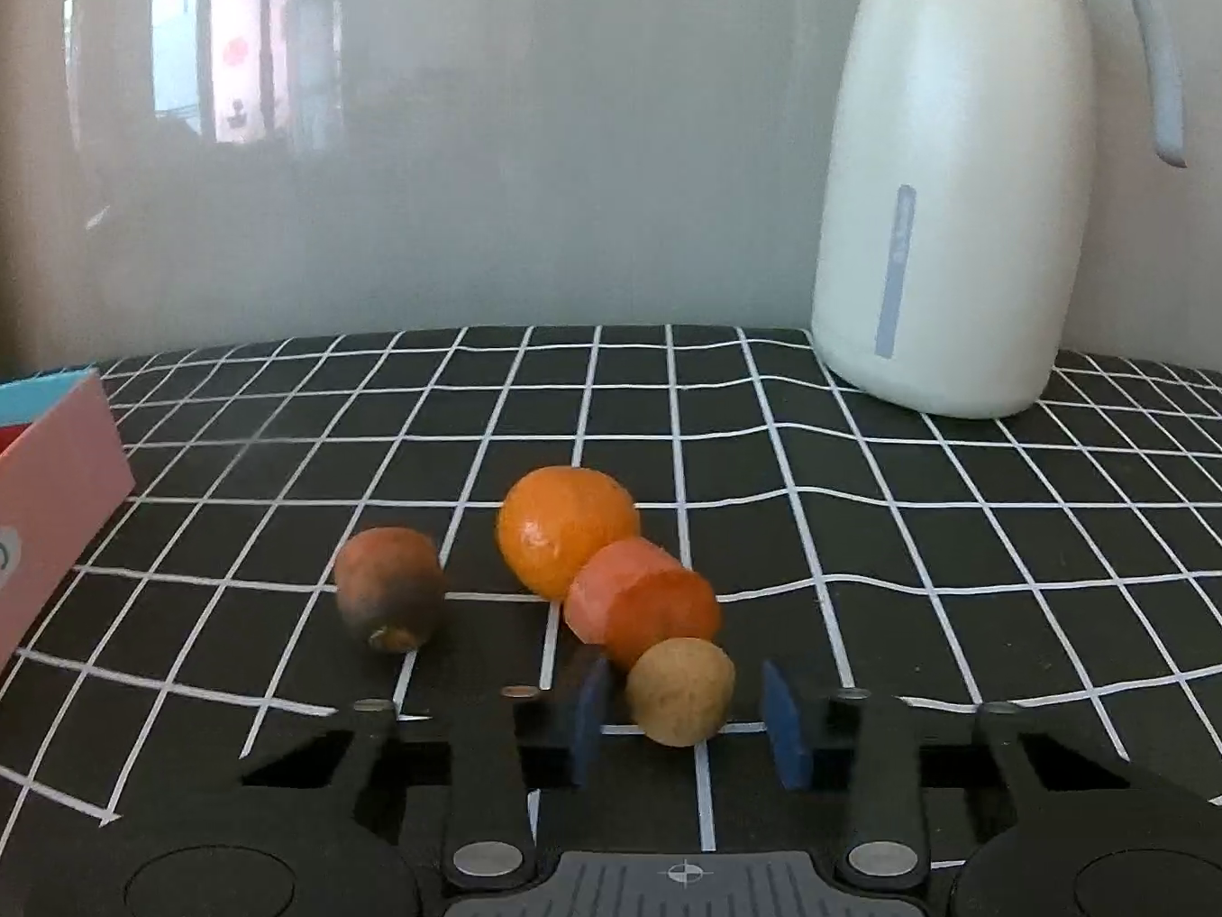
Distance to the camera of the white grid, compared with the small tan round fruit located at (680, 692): farther.
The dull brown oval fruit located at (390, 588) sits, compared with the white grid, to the left in the photo.
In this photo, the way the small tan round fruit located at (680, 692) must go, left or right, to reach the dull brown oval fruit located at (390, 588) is left.
